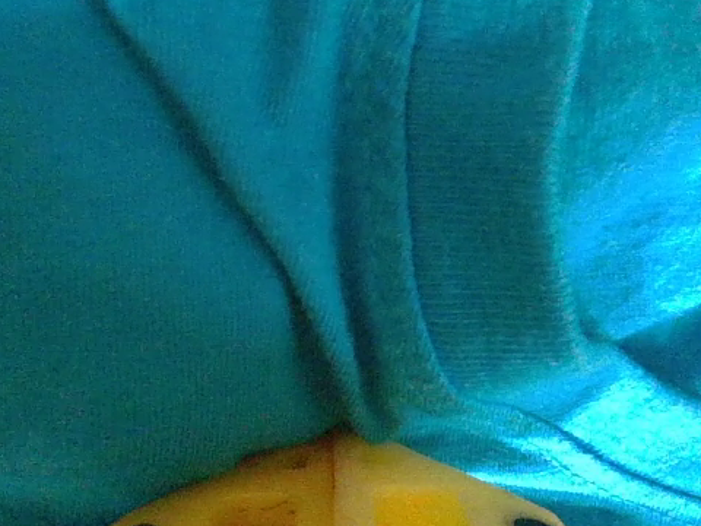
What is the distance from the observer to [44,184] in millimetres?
68

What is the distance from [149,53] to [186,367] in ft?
0.129

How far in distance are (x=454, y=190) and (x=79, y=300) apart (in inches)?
2.03

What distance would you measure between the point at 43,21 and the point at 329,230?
0.044 meters

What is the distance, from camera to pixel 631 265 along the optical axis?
0.087 meters

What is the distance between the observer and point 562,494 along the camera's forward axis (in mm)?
96

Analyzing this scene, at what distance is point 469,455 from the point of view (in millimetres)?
90

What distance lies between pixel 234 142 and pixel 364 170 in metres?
0.018

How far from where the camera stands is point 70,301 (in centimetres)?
6.9

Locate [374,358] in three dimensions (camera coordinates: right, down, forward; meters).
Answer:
(0.003, 0.013, 0.081)

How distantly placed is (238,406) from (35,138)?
42mm

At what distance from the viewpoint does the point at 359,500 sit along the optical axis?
0.225 ft

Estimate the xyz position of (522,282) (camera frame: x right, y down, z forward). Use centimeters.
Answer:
(2.4, 0.3, 8.1)

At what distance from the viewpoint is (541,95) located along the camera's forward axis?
0.078 metres

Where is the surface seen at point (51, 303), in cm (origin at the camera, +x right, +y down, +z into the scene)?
(-3.7, 0.5, 6.9)

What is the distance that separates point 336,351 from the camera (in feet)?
0.254

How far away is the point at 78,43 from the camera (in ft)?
0.223

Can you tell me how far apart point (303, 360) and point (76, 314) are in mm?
30
